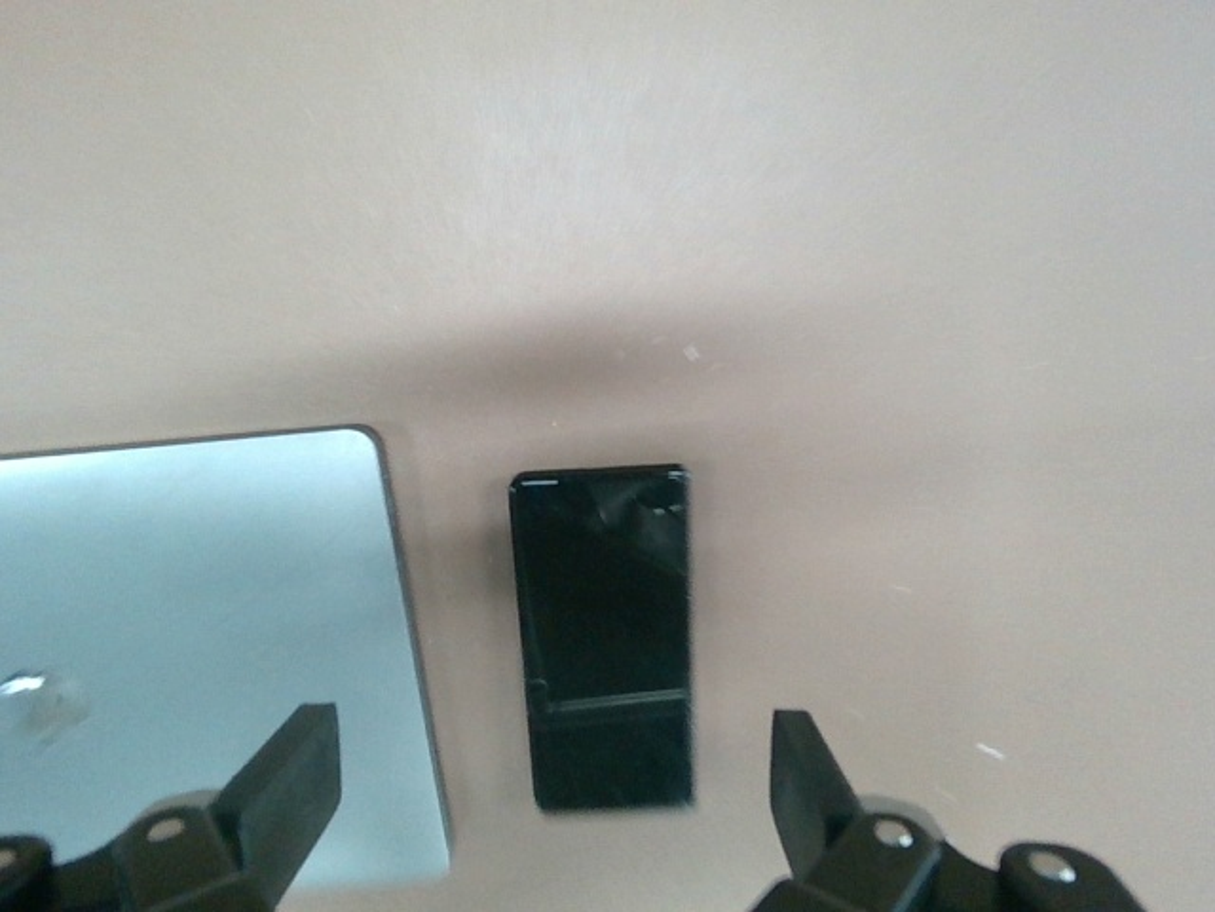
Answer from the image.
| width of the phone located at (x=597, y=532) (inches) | 2.7 |
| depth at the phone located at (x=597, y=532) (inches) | 11.5 |
